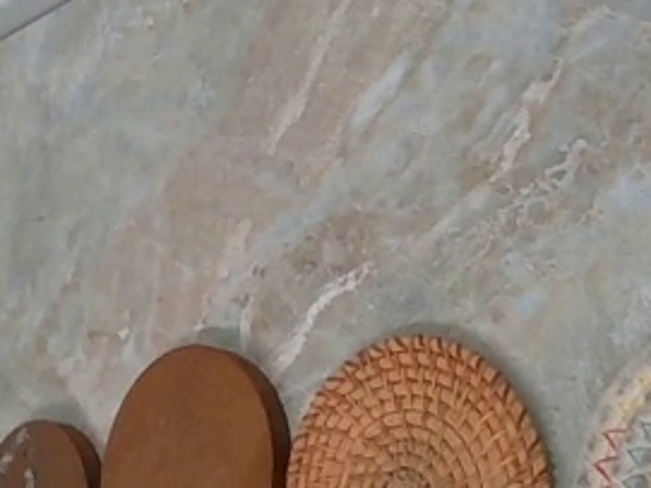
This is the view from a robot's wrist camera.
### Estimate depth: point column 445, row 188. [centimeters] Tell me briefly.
Close to 34.2 centimetres.

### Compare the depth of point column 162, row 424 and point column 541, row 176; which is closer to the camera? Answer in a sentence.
The closer one is point column 541, row 176.

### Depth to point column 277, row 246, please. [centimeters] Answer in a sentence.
Its depth is about 39.3 centimetres.

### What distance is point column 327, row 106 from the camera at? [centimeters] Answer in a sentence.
I'd estimate 39.4 centimetres.

